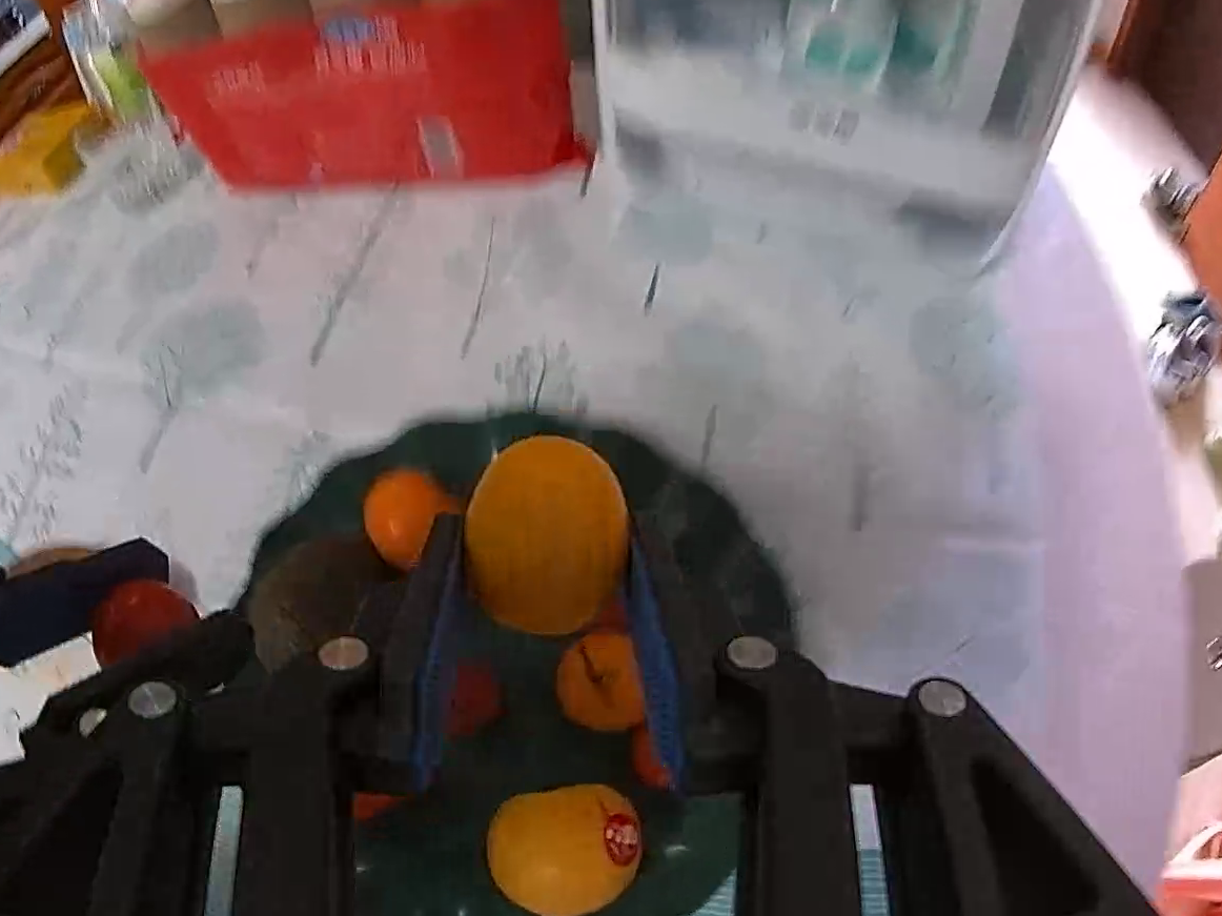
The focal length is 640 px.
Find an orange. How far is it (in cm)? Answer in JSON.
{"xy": [546, 532], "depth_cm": 10.5}
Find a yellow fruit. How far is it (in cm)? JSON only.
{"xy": [564, 848], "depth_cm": 16.2}
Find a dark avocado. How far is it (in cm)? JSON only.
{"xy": [311, 595], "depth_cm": 21.5}
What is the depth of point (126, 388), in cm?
35.8
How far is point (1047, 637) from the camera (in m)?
0.211
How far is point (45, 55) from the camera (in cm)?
111.3
